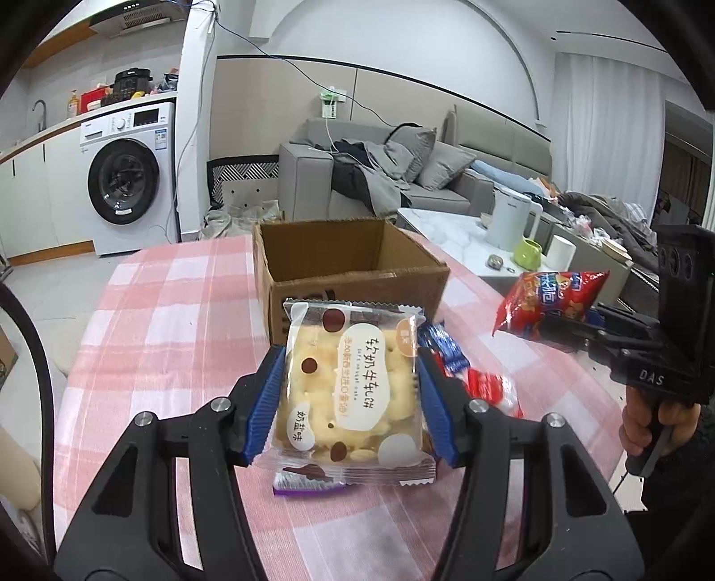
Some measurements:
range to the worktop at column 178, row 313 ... 0.383 metres
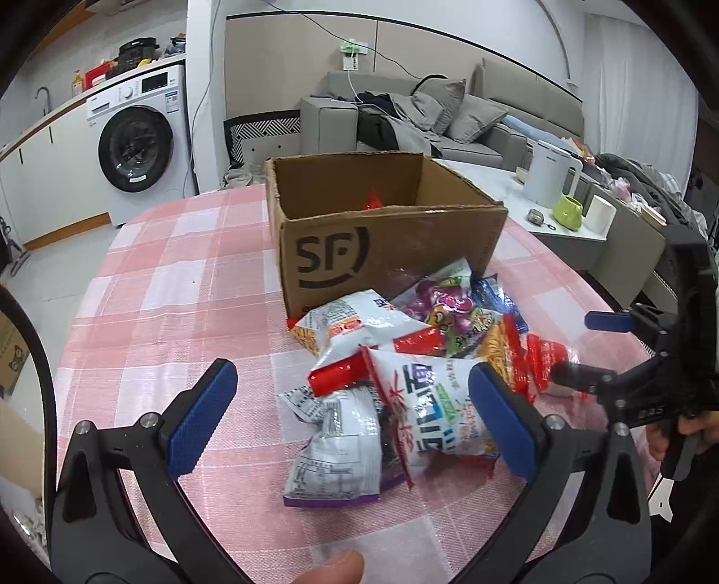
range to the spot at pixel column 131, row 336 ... 0.232 metres
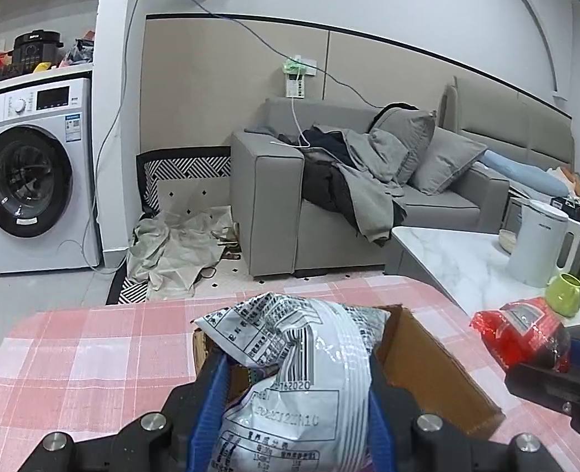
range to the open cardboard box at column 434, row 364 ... 0.353 metres
